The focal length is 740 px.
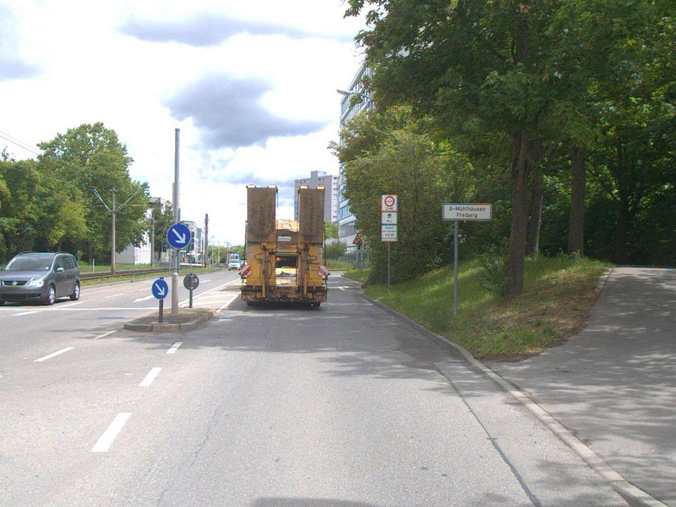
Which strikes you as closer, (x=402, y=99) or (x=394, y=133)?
(x=402, y=99)

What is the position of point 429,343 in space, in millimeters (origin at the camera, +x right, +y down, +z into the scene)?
(1658, 1566, 13506)

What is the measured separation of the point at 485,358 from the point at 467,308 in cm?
580

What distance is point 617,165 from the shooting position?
116 feet

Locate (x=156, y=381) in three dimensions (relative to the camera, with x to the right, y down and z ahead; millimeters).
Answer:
(-2208, 1492, 8965)

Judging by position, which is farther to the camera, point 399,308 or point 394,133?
point 394,133

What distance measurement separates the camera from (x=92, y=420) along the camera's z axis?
6.72 metres

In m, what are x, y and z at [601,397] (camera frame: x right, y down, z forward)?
(2.88, 1.51, 8.15)

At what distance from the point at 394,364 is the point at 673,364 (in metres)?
3.80

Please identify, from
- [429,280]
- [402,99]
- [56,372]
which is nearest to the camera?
[56,372]

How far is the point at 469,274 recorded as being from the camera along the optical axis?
25.0 meters

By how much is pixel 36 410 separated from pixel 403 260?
2701cm

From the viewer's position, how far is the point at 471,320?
48.6 feet

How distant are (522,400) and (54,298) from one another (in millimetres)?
18706

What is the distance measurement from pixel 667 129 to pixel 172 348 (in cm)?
2332

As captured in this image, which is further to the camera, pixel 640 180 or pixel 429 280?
pixel 640 180

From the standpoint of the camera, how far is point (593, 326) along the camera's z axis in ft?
42.7

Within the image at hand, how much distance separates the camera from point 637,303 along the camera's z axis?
1423cm

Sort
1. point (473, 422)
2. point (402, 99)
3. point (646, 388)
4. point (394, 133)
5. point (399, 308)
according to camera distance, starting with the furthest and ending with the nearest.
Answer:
point (394, 133), point (399, 308), point (402, 99), point (646, 388), point (473, 422)

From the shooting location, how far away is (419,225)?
105 feet

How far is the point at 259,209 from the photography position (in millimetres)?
20964

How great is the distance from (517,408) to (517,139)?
10008 millimetres

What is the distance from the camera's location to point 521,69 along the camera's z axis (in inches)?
541
